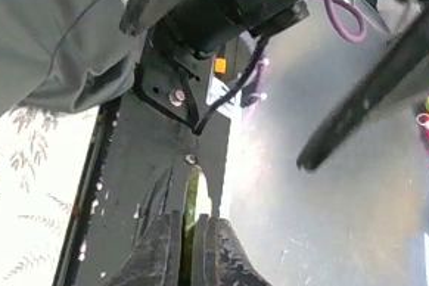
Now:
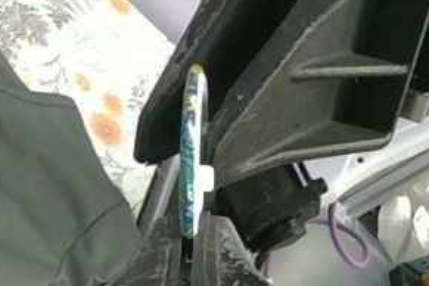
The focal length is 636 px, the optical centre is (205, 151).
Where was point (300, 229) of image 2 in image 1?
[303, 14]
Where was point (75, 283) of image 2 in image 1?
[70, 78]
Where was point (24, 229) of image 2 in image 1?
[9, 25]
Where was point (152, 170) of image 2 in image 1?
out of view
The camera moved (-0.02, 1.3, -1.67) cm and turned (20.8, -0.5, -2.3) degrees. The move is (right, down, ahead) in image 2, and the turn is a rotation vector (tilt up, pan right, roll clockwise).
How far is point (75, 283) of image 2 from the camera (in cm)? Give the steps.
Same point in image 1: (70, 78)
Lens distortion: small
With the camera's turn undone = (70, 78) rotated by (-20.8, 0.5, 2.3) degrees = (71, 307)
Shift in y = 307 - 283 = 24 px
Pixels from centre = 307 - 151 = 156 px
Depth = (focal length × move down - pixels from centre × move ahead) / shift = (636 × 1.3 - 156 × (-1.67)) / 24 = (826.8 - (-260.52)) / 24 = 1087.32 / 24 = 45.3 cm
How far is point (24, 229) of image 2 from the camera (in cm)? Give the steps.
Same point in image 1: (9, 25)
Lens distortion: small
With the camera's turn undone = (9, 25) rotated by (-20.8, 0.5, 2.3) degrees = (17, 251)
Shift in y = 251 - 229 = 22 px
Pixels from centre = 251 - 151 = 100 px
Depth = (focal length × move down - pixels from centre × move ahead) / shift = (636 × 1.3 - 100 × (-1.67)) / 22 = (826.8 - (-167)) / 22 = 993.8 / 22 = 45.2 cm
